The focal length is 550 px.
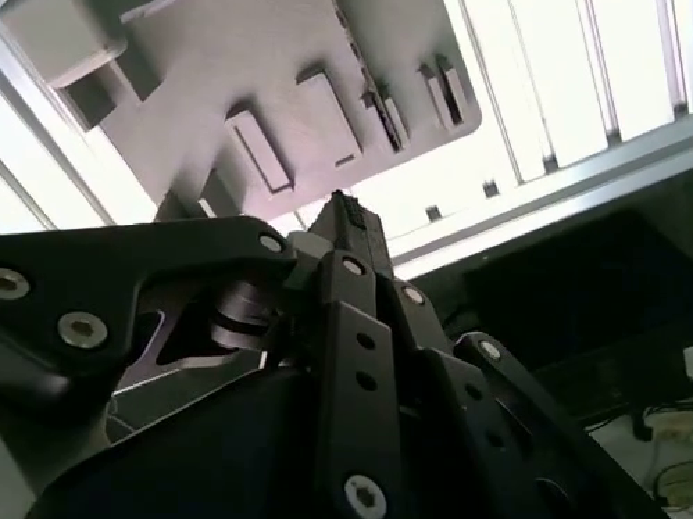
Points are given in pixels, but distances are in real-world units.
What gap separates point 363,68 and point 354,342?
24.8cm

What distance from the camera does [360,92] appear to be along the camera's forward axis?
32.0 cm

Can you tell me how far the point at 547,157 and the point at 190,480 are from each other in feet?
1.118

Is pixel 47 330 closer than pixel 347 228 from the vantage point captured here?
Yes

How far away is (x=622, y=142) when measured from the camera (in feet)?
1.160

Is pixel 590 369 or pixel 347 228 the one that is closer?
pixel 347 228

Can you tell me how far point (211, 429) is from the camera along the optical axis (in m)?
0.070

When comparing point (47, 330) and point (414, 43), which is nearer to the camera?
point (47, 330)

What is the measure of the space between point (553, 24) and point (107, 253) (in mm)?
304

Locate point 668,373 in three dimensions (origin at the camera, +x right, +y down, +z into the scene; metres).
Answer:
(0.619, 0.222, 1.092)

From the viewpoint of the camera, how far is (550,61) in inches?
12.79

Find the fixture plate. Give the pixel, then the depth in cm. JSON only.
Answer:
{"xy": [256, 35], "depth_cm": 30.2}

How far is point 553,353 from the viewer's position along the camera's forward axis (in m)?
1.105

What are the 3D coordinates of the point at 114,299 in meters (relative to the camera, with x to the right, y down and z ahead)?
(-0.034, 0.006, 0.079)

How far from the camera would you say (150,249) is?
93mm

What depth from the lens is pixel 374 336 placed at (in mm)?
97

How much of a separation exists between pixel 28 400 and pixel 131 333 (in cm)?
1.5

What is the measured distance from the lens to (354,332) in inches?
3.72
